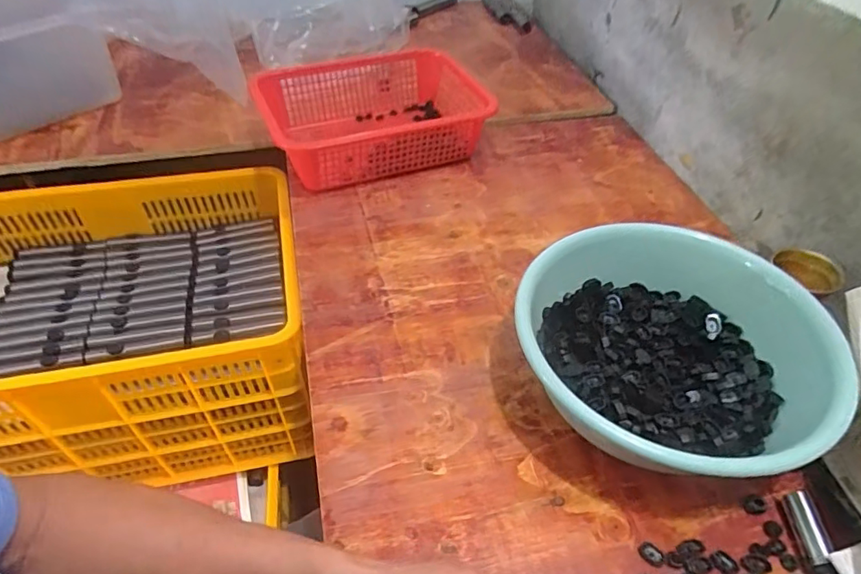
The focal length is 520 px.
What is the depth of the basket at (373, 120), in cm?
82.4
